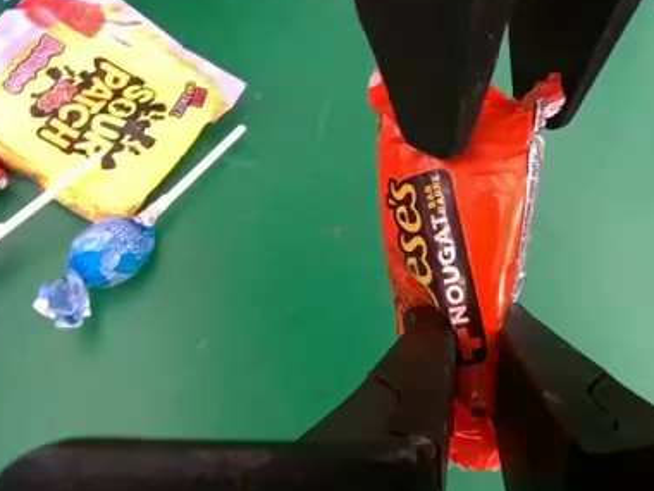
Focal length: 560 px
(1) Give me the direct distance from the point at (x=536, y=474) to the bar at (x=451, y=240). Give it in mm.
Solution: Around 40 millimetres
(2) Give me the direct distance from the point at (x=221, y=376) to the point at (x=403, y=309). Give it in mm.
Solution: Around 94 millimetres
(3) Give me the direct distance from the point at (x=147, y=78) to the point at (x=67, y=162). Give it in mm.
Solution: Around 42 millimetres
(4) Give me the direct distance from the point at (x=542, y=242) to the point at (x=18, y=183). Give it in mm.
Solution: Around 191 millimetres
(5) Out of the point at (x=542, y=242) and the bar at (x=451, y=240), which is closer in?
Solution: The bar at (x=451, y=240)
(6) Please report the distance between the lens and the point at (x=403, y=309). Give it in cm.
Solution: Around 10 centimetres
